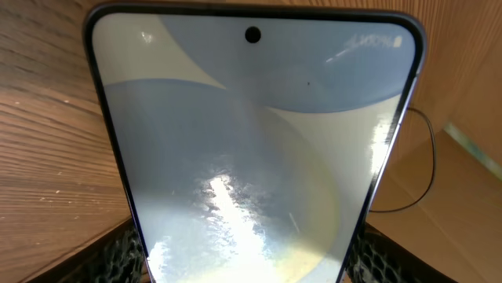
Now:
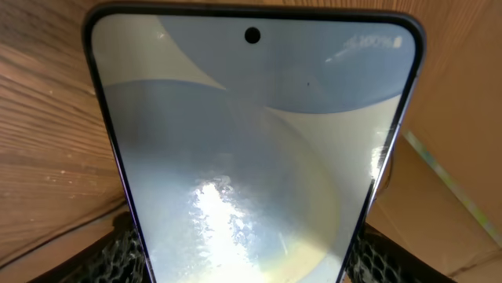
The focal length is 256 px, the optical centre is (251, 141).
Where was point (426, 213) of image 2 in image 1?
[481, 216]
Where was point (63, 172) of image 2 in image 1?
[58, 192]
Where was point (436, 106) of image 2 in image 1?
[481, 93]
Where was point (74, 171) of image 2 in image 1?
[71, 190]
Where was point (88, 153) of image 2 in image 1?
[80, 170]
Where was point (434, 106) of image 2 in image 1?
[479, 93]
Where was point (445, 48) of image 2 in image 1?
[488, 21]
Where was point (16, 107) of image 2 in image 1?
out of view
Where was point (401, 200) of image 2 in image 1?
[448, 203]
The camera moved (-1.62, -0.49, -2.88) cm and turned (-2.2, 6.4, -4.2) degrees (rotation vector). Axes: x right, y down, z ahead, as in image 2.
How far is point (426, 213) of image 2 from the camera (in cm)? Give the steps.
In image 1: (481, 216)
Lens distortion: small
With the camera's turn undone = (481, 216) rotated by (2.2, -6.4, 4.2) degrees = (427, 214)
Parallax in x = 427 - 426 = 1 px, too small to triangulate
Estimated depth ~ 84.8 cm
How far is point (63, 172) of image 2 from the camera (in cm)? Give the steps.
In image 1: (58, 192)
Lens distortion: small
With the camera's turn undone = (58, 192) rotated by (2.2, -6.4, 4.2) degrees = (7, 170)
Parallax in x = 7 - 63 = -56 px
Pixels from centre = 7 - 251 = -244 px
Depth = (focal length * move right - pixels from centre * move ahead) / parallax = (256 * (-1.62) - (-244) * (-2.88)) / (-56) = (-414.72 - 702.72) / (-56) = -1117.44 / (-56) = 20.0 cm
